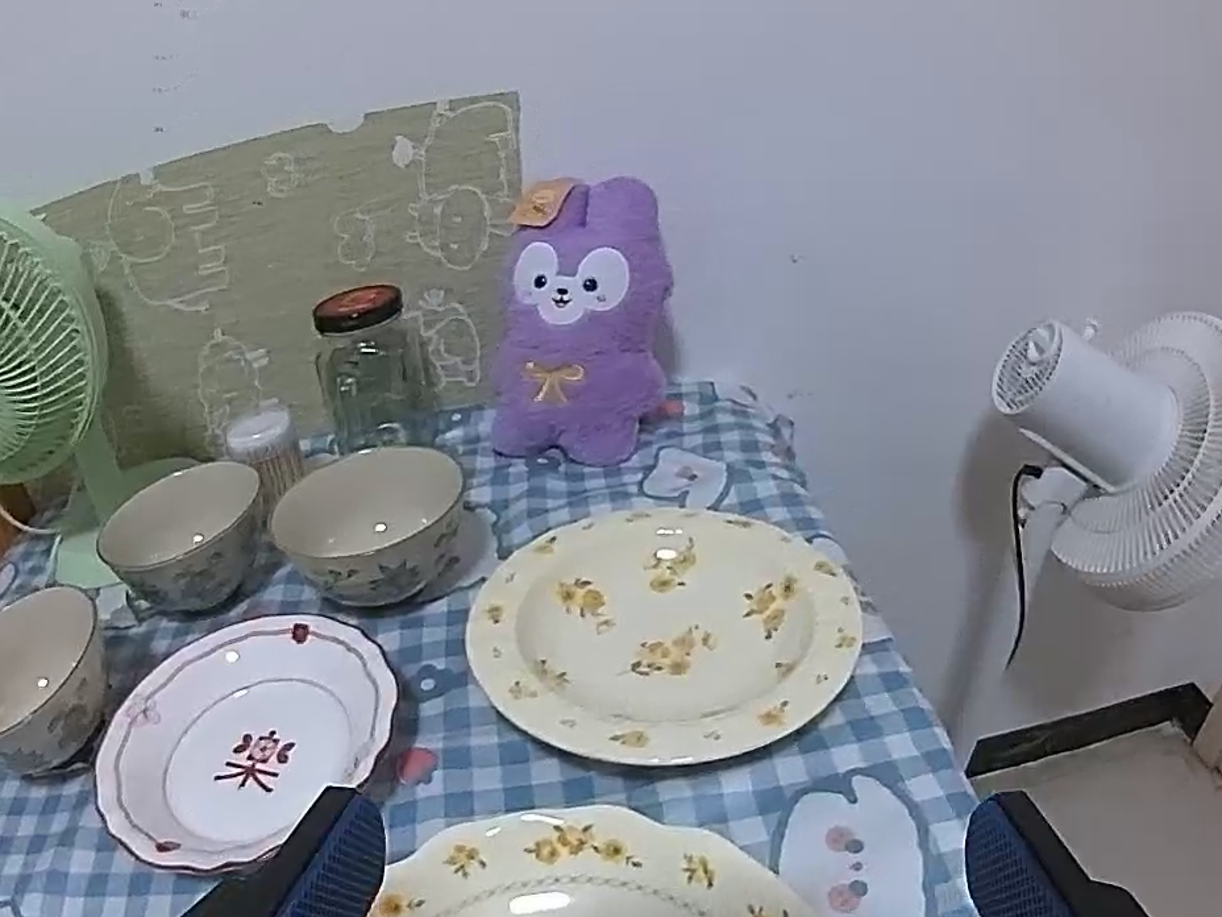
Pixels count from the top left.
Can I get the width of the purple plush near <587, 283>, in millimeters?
115 mm
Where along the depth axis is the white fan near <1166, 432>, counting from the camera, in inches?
23.9 in
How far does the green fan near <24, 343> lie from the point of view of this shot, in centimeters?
37.4 cm
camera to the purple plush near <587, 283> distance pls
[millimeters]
572 mm
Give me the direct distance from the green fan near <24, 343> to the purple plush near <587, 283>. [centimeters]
40.5 cm
